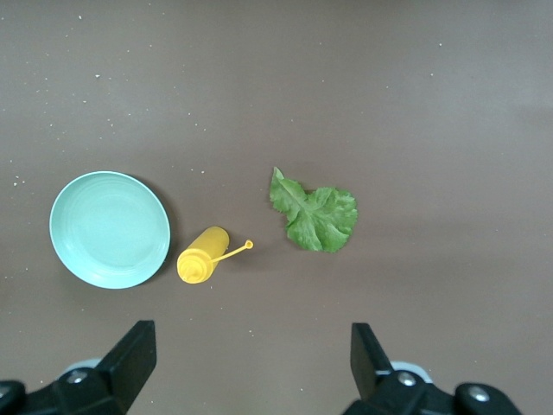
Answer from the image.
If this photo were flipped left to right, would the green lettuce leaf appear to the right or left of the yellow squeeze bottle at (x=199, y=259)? Left.
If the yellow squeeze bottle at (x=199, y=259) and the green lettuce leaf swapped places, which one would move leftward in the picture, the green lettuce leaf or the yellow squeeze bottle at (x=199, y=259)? The green lettuce leaf.
